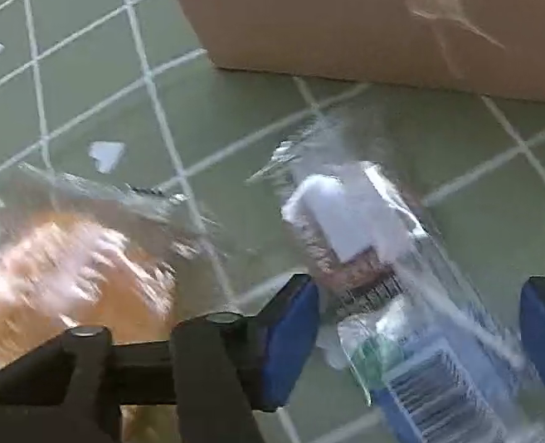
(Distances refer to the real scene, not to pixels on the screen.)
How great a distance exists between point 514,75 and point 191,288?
0.391 feet

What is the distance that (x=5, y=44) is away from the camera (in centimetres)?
27.3

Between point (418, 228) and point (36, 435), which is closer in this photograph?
point (36, 435)

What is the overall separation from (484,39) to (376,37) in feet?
0.11

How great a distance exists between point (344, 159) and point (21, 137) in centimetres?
13.8

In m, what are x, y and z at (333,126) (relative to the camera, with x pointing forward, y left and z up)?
(0.200, -0.020, 0.031)

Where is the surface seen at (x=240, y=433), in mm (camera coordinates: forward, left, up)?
(70, 5, -25)

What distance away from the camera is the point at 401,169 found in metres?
0.19

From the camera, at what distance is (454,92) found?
0.628 ft

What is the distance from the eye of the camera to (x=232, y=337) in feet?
0.33

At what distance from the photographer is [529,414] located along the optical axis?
0.446ft

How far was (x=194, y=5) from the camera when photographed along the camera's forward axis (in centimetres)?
19.2

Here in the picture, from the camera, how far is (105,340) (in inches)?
3.64

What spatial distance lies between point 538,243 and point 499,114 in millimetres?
45

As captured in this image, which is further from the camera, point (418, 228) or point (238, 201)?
point (238, 201)

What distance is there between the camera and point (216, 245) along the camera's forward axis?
7.72 inches

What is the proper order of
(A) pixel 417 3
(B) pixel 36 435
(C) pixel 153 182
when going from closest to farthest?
1. (B) pixel 36 435
2. (A) pixel 417 3
3. (C) pixel 153 182

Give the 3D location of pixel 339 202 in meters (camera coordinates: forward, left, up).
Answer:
(0.179, -0.019, 0.005)

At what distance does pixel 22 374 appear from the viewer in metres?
0.08

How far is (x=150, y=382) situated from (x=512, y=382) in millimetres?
92

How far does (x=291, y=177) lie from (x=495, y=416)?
0.10 metres

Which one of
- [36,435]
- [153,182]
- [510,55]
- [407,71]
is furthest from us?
[153,182]

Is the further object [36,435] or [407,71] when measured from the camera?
[407,71]
